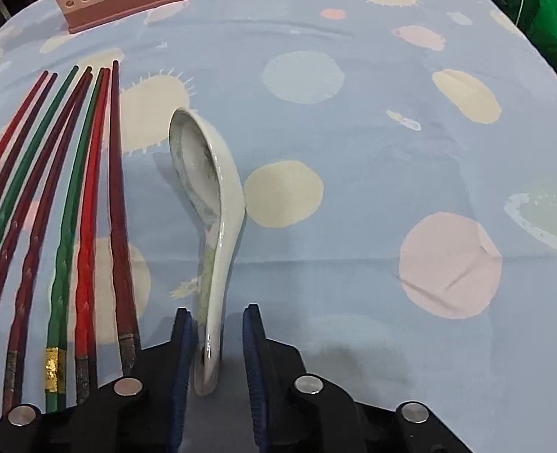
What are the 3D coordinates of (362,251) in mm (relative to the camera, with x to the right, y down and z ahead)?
(33, 10, 136)

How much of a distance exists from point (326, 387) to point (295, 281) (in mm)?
58

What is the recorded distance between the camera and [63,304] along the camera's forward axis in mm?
128

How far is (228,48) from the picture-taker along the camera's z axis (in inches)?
8.26

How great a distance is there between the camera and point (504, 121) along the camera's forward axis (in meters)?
0.171

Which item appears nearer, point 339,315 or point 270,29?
point 339,315

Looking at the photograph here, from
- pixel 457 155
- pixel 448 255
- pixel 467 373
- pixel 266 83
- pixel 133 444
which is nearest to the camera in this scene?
pixel 133 444

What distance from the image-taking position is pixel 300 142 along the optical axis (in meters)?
0.165

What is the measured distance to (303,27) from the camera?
0.714ft

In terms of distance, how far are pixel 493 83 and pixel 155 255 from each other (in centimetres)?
23.1

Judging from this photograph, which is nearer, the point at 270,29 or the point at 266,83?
the point at 266,83

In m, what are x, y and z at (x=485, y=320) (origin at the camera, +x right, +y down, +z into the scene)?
(0.085, 0.036, 0.119)

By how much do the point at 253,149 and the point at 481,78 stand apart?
16.3cm

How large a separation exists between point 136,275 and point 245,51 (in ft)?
0.512

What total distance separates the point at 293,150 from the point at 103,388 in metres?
0.129

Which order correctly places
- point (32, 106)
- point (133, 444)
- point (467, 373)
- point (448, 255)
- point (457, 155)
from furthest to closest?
point (32, 106), point (457, 155), point (448, 255), point (467, 373), point (133, 444)

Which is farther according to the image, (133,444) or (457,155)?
(457,155)

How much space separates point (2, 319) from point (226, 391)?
117 mm

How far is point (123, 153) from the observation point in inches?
6.74

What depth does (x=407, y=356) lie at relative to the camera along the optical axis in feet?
0.377

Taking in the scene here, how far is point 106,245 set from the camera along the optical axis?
0.145 m

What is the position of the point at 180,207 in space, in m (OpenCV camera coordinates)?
(-0.044, -0.008, 0.152)

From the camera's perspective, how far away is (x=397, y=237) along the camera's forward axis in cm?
13.8
